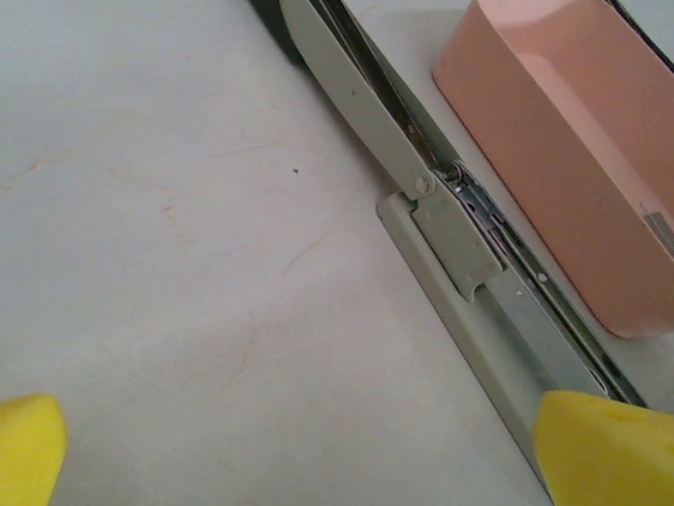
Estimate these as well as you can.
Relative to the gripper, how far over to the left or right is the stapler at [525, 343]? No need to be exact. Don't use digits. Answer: Right eight centimetres
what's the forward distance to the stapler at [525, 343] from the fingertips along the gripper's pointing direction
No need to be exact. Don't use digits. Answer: Seven centimetres
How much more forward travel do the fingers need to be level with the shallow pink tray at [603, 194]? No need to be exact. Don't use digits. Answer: Eleven centimetres
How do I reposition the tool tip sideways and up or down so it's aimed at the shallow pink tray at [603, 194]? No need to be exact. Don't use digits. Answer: Right twelve centimetres; up one centimetre
